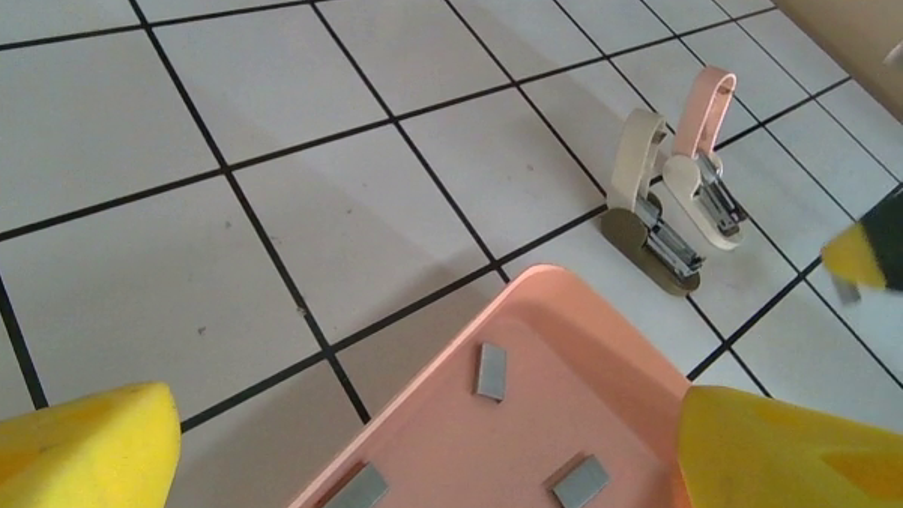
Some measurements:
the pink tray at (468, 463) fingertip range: 17 centimetres
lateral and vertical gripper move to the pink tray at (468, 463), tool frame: right: 2 centimetres, then down: 13 centimetres
